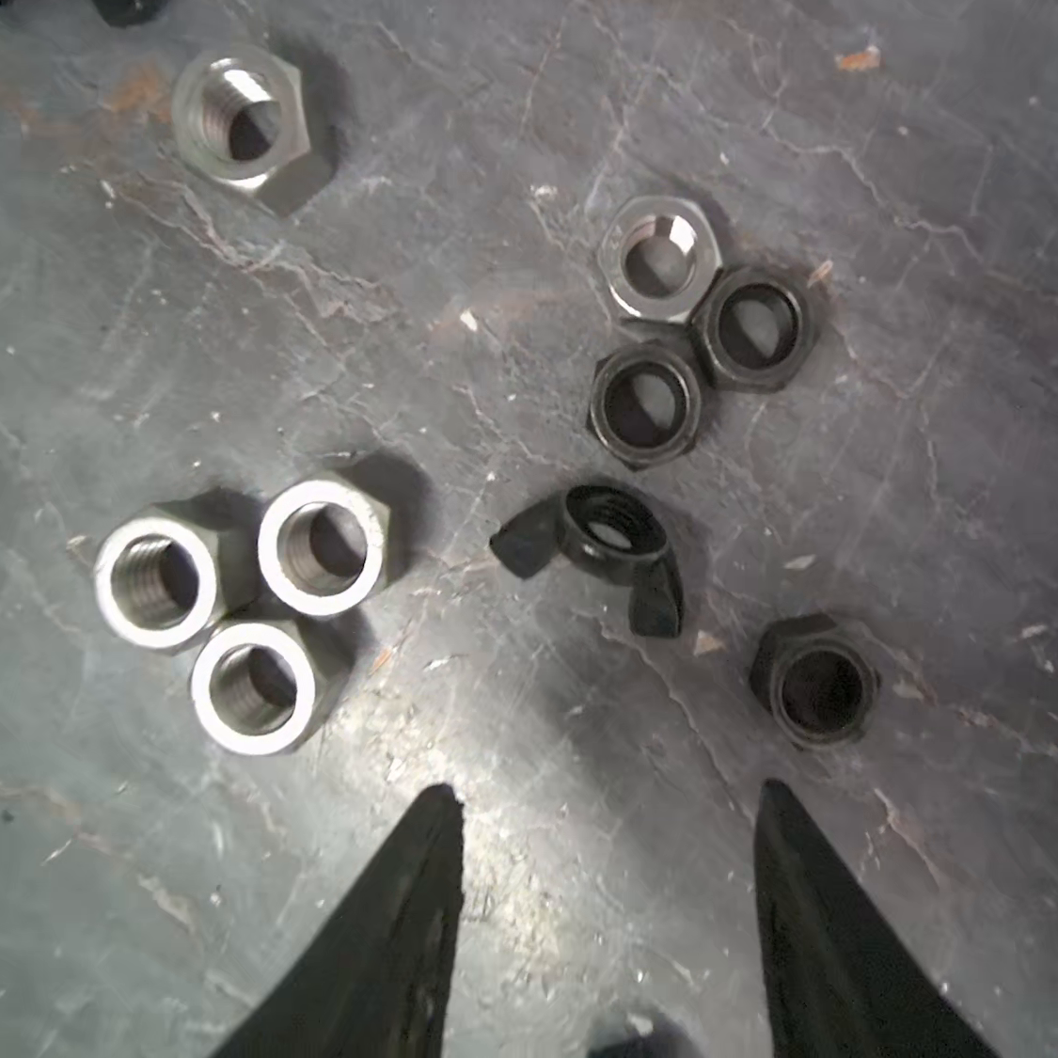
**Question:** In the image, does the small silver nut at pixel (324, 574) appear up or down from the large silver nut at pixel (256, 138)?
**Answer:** Down.

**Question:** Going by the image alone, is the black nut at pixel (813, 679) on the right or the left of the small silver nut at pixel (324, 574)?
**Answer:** Right.

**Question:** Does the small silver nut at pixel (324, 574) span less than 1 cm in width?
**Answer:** No.

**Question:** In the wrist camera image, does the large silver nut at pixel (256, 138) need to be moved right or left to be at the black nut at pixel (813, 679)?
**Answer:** Right.

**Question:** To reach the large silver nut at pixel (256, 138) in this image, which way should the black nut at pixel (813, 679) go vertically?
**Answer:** Up.

